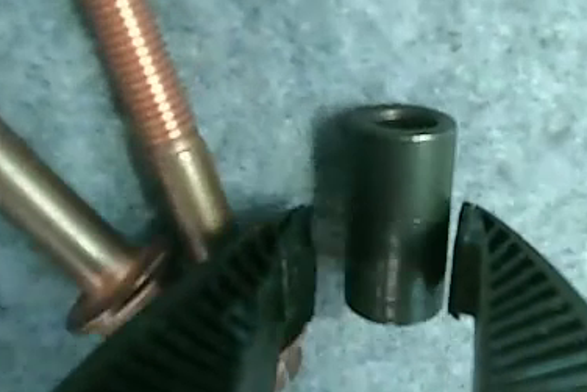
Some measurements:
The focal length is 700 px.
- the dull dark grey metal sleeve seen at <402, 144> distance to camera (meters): 0.108
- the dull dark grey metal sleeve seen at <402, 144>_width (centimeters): 1.6
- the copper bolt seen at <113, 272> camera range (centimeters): 10.8
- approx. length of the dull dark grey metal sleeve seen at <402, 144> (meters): 0.036
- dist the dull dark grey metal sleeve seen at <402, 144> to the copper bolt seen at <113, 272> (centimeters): 4.8
